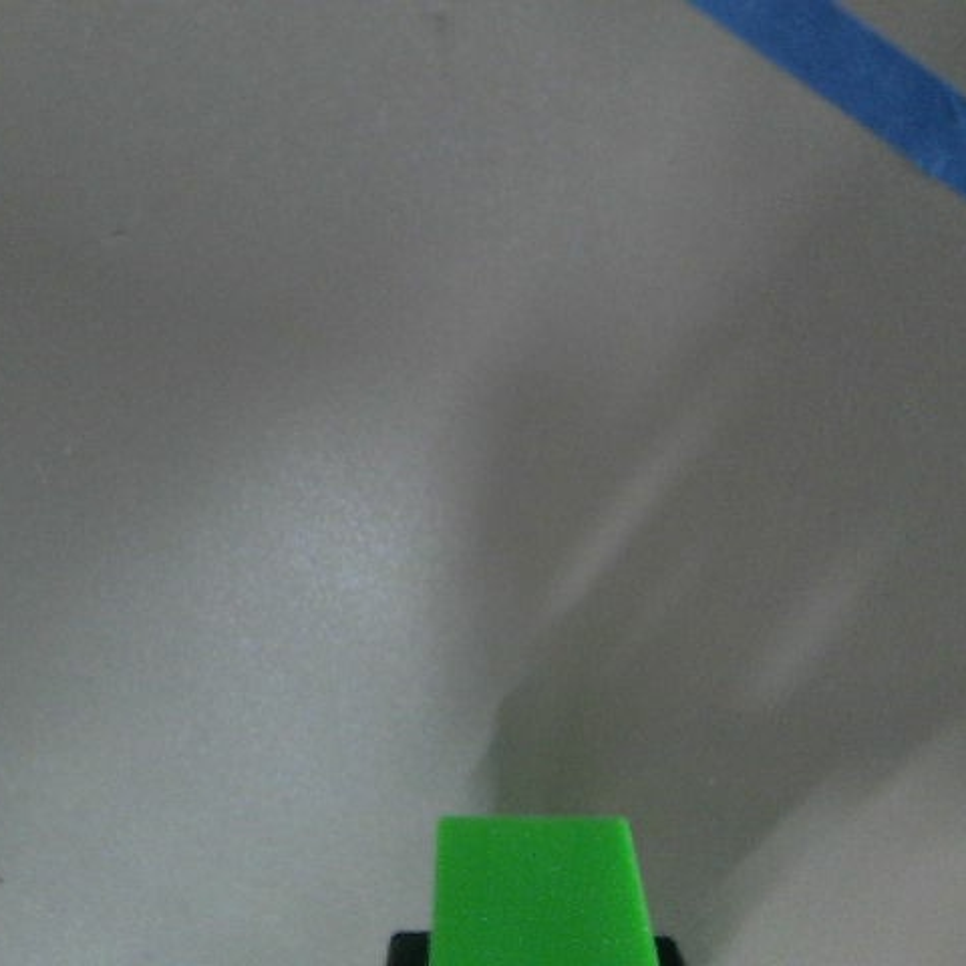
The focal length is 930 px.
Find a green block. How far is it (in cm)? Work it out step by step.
Location: (532, 890)
Endpoints: (435, 891), (640, 891)
Size in the image = 640 − 435 = 205 px
Physical size ≈ 3.0 cm
Distance from the camera = focal length × physical size / size in the image = 930 × 3.0 / 205 = 13.6 cm
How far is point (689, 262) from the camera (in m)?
0.139
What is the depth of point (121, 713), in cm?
18.0
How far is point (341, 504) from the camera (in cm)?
15.9
